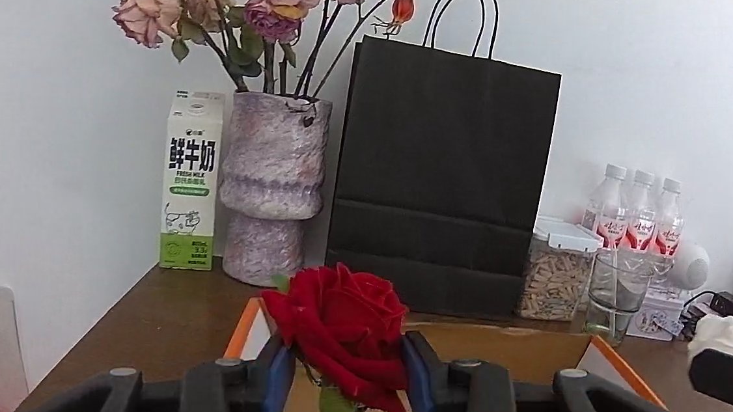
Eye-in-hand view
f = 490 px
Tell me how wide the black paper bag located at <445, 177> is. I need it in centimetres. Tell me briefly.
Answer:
26 cm, roughly.
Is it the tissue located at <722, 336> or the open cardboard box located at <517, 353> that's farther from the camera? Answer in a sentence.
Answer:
The open cardboard box is further.
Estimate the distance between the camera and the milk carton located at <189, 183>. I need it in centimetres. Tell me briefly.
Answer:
Around 60 cm.
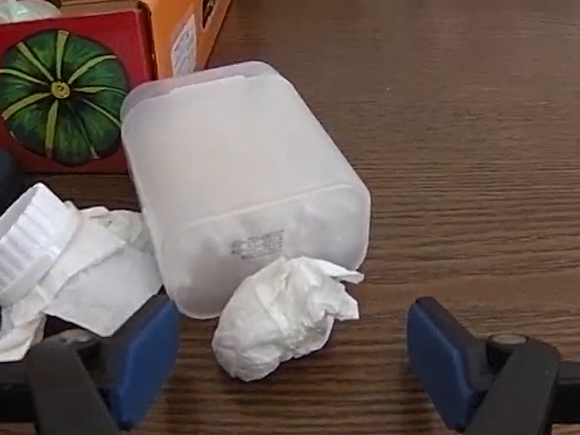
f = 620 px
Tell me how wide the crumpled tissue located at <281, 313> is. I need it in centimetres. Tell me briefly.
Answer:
3 cm, roughly.
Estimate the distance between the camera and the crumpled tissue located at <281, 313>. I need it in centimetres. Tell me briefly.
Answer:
Around 16 cm.
